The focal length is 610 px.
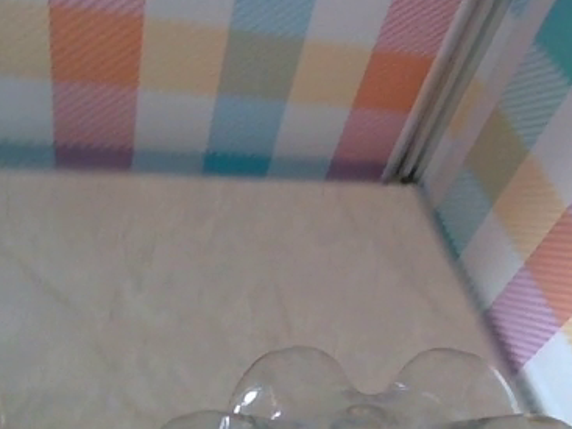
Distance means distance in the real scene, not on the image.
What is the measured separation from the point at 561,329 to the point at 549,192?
145 mm

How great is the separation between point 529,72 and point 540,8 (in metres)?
0.067

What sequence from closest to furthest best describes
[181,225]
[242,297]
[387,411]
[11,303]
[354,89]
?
1. [387,411]
2. [11,303]
3. [242,297]
4. [181,225]
5. [354,89]

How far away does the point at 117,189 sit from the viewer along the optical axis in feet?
2.310

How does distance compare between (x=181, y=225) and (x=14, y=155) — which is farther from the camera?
(x=14, y=155)

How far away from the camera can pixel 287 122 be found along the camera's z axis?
2.612ft

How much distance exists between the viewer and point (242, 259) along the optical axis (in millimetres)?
672

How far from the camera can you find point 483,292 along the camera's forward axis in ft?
2.380

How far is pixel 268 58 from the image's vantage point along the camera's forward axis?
2.369 feet

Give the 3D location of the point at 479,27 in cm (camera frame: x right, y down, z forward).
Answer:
(22.9, -22.1, 71.9)

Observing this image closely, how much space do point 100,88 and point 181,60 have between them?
94 millimetres

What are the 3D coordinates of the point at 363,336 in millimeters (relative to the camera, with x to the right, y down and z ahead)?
(82, 128, 635)

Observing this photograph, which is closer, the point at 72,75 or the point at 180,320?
the point at 180,320

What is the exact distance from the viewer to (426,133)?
830 millimetres

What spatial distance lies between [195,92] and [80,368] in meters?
0.344

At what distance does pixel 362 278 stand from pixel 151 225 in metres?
0.238

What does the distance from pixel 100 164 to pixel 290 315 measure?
0.321 m

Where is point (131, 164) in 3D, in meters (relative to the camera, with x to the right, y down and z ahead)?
(-0.189, -0.060, 0.796)

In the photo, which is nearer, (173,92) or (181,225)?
(181,225)

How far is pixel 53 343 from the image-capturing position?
0.553 metres

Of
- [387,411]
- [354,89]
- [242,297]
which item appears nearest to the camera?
[387,411]

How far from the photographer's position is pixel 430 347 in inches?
25.39

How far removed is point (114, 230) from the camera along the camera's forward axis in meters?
0.662
